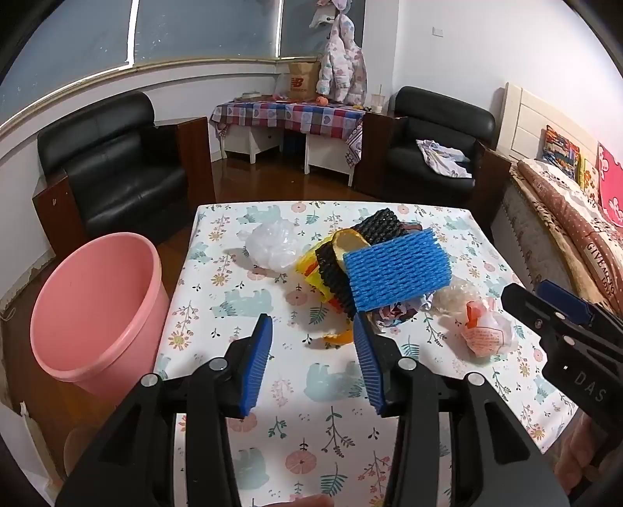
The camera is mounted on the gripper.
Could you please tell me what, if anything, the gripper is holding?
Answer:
The gripper isn't holding anything; its jaws are open and empty.
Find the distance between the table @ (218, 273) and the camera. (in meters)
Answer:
0.274m
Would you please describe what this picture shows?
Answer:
A black gripper with blue pads is held over a table with a patterned white cloth and a pile of plastic bags and textured material, in a room with a pink bin, black armchairs and a bed.
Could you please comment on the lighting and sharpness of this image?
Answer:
The room is brightly and fairly evenly lit, and most of the image is reasonably sharp.
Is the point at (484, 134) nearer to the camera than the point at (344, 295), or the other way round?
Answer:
the point at (344, 295)
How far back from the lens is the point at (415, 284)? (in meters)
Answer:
0.184m
